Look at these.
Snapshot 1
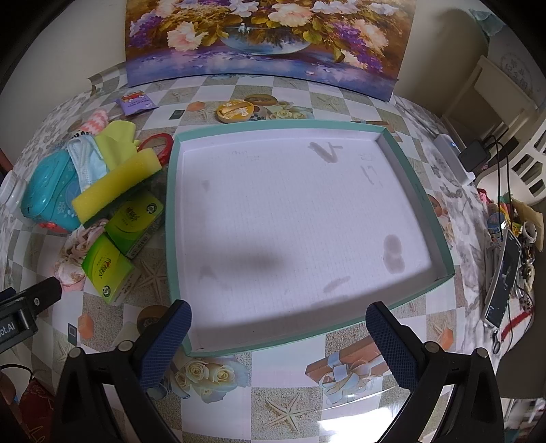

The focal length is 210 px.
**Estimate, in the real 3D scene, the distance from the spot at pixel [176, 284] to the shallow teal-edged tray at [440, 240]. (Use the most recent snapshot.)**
It comes to 0.290 meters.

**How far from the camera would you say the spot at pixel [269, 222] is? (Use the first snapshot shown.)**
Approximately 0.204 meters.

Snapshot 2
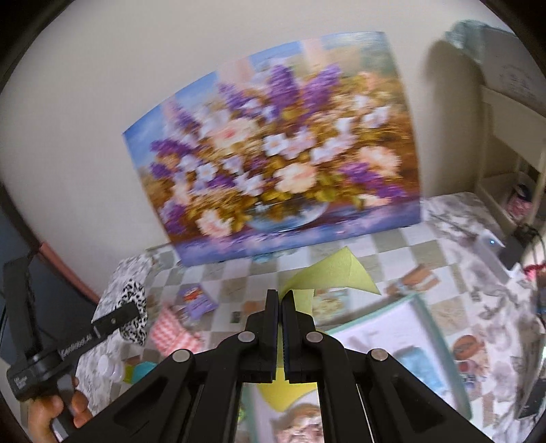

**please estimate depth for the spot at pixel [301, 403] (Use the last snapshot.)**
Looks like 0.231 meters.

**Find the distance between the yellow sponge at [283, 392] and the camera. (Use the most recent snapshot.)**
Roughly 0.230 meters.

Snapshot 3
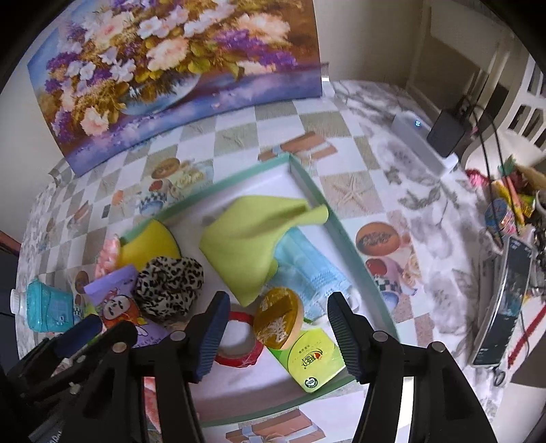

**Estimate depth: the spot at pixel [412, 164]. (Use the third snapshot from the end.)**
The depth is 0.272 meters.

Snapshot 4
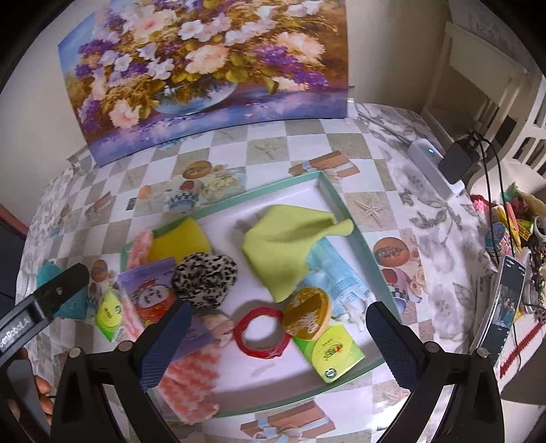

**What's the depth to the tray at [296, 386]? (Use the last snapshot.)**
0.179 meters or so.

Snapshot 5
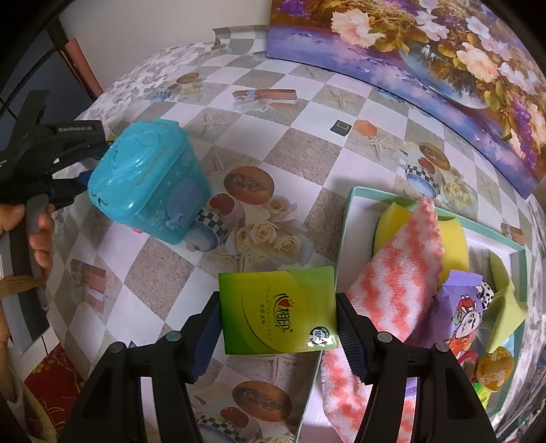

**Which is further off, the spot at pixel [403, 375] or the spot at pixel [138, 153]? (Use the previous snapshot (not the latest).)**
The spot at pixel [138, 153] is further.

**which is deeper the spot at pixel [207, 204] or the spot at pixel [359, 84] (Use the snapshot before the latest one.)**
The spot at pixel [359, 84], by depth.

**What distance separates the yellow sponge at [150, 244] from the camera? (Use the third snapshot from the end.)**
That's 0.196 meters.

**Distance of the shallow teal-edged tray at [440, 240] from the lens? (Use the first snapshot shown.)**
0.201 meters from the camera.

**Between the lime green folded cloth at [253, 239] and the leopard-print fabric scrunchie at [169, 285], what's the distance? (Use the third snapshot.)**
Roughly 0.085 meters in a straight line.

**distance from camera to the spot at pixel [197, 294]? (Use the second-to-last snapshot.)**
About 0.180 meters.

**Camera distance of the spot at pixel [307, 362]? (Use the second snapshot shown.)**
I'd estimate 0.068 meters.

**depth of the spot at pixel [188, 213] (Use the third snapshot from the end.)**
The spot at pixel [188, 213] sits about 0.235 meters away.

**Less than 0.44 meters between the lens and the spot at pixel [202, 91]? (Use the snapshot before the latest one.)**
Yep.

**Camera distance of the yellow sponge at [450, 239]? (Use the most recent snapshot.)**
It's 0.137 meters away.

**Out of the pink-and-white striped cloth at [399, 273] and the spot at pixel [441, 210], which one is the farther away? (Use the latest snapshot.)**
That's the spot at pixel [441, 210].

